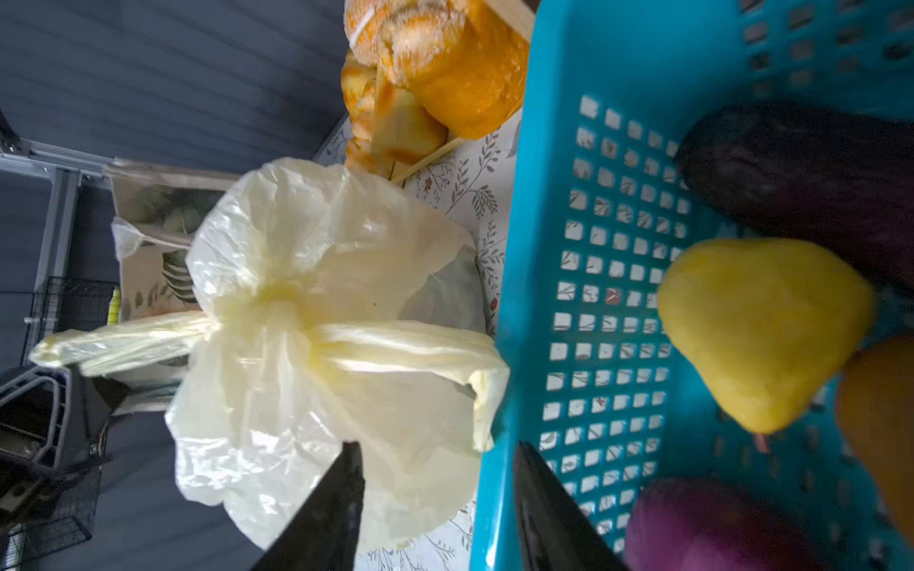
Which is closer to the robot gripper's fingertips: the dark eggplant at (815, 168), or the canvas tote at (158, 207)? dark eggplant
Based on the photo, which is farther from the gripper's fingertips: the cream-yellow plastic grocery bag at (306, 276) or the turquoise basket at (544, 198)? cream-yellow plastic grocery bag
